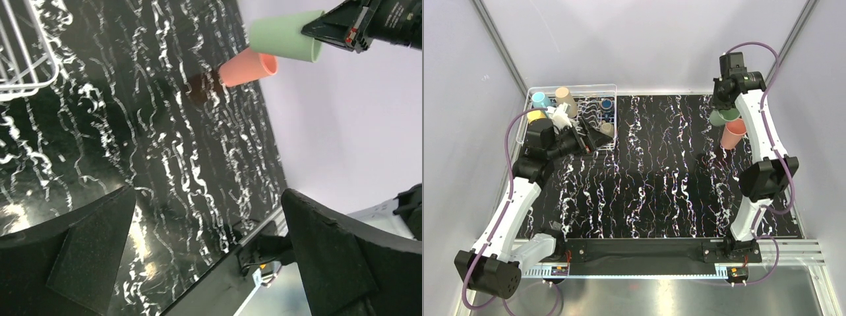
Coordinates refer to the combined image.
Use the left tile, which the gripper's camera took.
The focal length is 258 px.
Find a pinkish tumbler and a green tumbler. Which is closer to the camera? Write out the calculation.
Pinkish tumbler: at (247, 65), depth ≈ 61.5 cm
Green tumbler: at (283, 36), depth ≈ 46.0 cm
Compare the depths: 46.0 < 61.5
Closer to the camera: green tumbler
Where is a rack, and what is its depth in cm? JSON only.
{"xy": [26, 72], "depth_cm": 33.2}
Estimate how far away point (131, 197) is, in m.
0.141
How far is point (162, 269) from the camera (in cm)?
44.5
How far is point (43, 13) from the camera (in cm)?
36.3
